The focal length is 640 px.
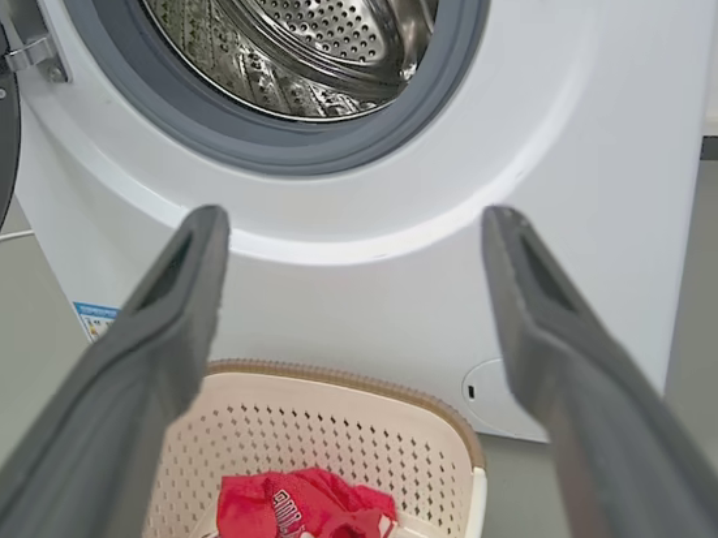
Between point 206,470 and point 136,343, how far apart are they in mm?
608

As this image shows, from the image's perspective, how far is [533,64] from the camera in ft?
1.375

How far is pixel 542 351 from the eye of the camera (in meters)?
0.085

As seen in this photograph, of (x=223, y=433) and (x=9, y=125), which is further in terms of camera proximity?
(x=223, y=433)

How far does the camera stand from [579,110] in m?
0.411

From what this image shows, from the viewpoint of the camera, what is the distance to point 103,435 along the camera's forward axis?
72 mm

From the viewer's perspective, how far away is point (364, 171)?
1.689 ft

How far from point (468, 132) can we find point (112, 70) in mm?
304

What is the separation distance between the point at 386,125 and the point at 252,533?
1.160 feet

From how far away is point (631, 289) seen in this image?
494 mm

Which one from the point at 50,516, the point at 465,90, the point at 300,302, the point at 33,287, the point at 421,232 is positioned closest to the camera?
the point at 50,516

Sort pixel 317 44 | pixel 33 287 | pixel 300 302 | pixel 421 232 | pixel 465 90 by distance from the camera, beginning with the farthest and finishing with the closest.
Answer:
1. pixel 33 287
2. pixel 317 44
3. pixel 300 302
4. pixel 421 232
5. pixel 465 90

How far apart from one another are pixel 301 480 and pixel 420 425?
0.466 feet

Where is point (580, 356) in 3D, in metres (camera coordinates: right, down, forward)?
(0.027, 0.010, 0.081)

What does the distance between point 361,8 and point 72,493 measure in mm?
823

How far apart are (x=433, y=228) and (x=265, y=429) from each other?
0.881ft

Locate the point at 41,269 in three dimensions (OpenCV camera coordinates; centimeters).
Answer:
(-52.7, -0.1, 105.0)

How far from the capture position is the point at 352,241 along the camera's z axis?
559mm

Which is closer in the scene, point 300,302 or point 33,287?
point 300,302

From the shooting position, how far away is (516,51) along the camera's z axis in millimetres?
418

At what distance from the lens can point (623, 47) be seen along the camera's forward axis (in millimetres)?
378

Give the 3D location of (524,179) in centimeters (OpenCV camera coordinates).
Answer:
(11.7, -6.5, 45.6)
